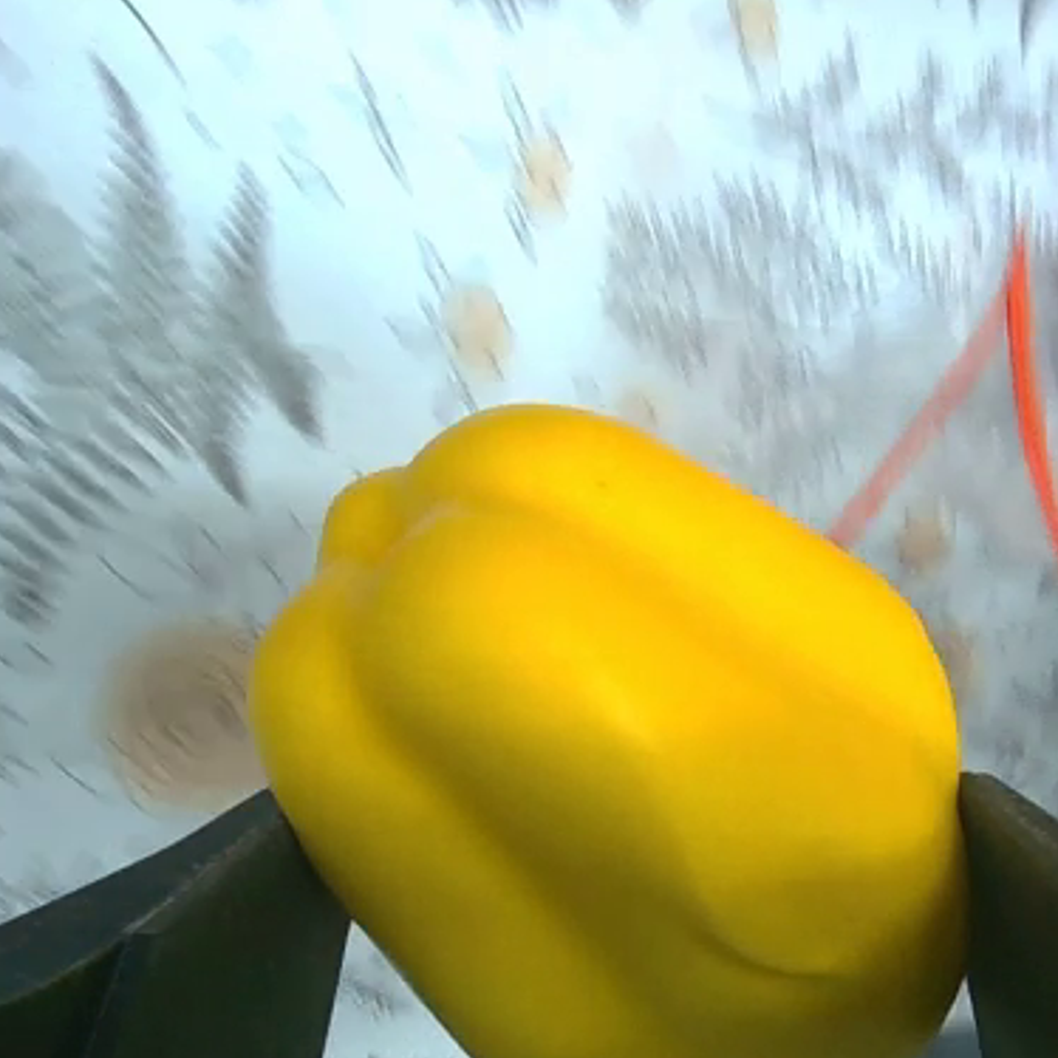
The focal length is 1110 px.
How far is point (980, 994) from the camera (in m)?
0.132
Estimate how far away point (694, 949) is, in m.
0.110
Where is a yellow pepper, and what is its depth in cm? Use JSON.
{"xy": [612, 745], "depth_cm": 10.1}
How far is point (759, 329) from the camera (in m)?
0.260
